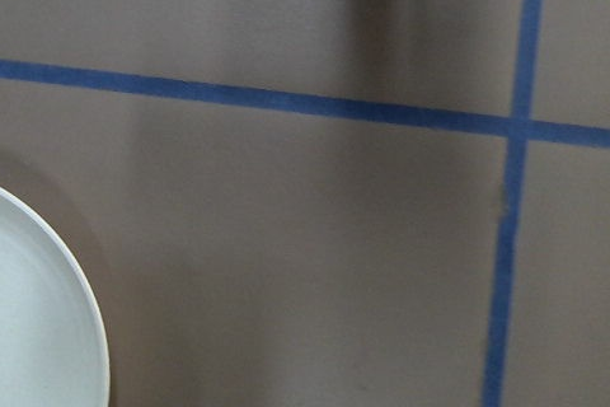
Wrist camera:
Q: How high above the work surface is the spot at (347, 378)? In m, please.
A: 0.000 m
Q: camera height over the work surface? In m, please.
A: 0.302 m
